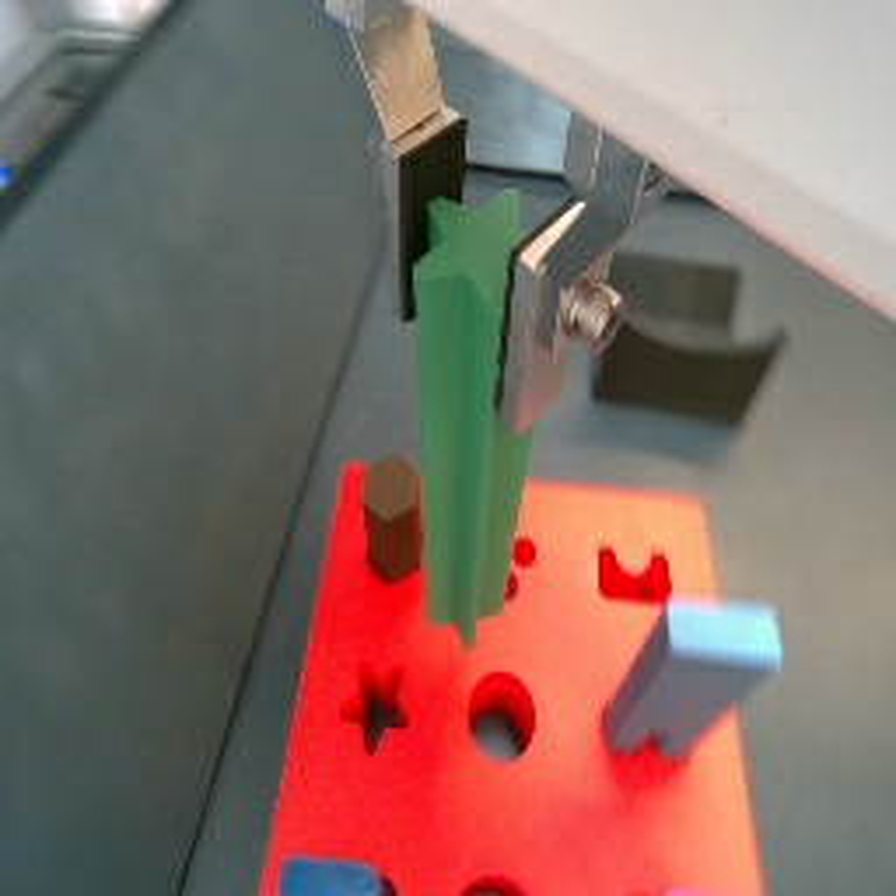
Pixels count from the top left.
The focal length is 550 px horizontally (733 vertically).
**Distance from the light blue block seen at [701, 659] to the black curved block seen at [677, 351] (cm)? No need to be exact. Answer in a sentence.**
distance from the black curved block seen at [677, 351] to the light blue block seen at [701, 659] is roughly 24 cm

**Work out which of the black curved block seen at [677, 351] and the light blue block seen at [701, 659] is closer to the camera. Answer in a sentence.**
Out of the black curved block seen at [677, 351] and the light blue block seen at [701, 659], closest to the camera is the light blue block.

